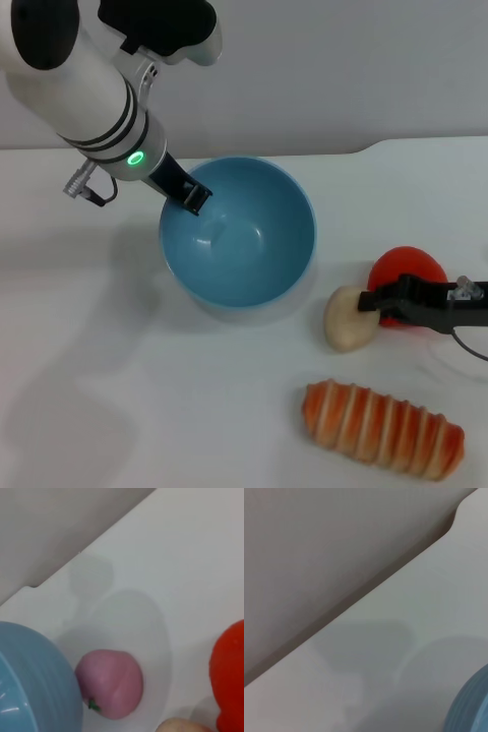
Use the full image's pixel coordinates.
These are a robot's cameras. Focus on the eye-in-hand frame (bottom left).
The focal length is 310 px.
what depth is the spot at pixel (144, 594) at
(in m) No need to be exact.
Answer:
About 0.30 meters.
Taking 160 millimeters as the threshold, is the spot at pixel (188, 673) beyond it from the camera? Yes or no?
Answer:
yes
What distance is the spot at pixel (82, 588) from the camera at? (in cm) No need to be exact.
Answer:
About 39 centimeters.
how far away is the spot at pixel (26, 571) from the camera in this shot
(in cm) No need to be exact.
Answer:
Maybe 50 centimeters.
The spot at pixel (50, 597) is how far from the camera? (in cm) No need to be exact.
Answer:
Depth: 45 centimeters.
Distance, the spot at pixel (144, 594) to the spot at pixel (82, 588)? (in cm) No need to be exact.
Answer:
I get 11 centimeters.
